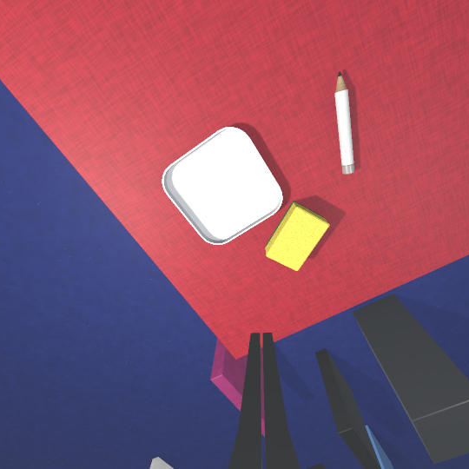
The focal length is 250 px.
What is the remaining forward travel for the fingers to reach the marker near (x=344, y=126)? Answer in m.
Around 0.296 m
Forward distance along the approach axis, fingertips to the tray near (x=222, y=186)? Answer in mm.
Around 305 mm
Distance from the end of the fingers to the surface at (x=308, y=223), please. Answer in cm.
Around 28.9 cm
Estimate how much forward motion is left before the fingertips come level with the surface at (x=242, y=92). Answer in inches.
Around 12.2 in
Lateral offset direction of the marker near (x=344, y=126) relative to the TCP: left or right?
Right
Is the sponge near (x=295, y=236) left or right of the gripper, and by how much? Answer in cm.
5.7 cm to the right
